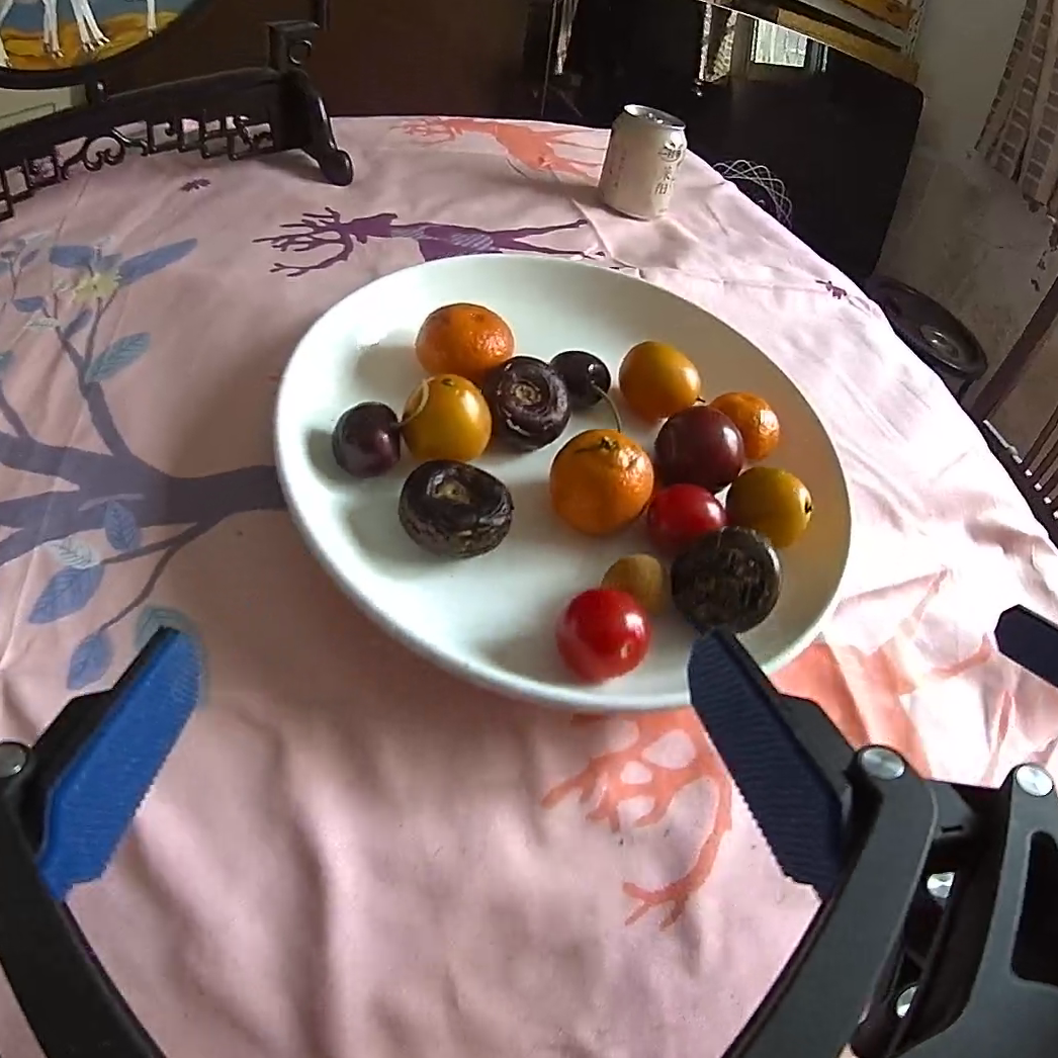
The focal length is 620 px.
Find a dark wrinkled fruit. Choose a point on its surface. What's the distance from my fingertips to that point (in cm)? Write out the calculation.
Where the fingertips would meet: pixel (439, 617), depth ≈ 13.1 cm
Dark wrinkled fruit: pixel (454, 510), depth ≈ 22.1 cm
Forward = object depth - fingertip depth = 22.1 - 13.1 = 9.0 cm
Right of the fingertips ≈ 0.5 cm
Down from the fingertips ≈ -1.5 cm
Straight-line distance = sqrt(forward^2 + right^2 + down^2) = sqrt(9.0^2 + 0.5^2 + (-1.5)^2) = 9.1 cm
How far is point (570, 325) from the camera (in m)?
0.334
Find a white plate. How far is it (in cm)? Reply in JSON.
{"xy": [482, 615], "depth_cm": 21.5}
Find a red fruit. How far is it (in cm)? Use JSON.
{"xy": [606, 628], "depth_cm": 18.3}
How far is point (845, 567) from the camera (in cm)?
20.9
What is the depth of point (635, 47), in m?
0.953
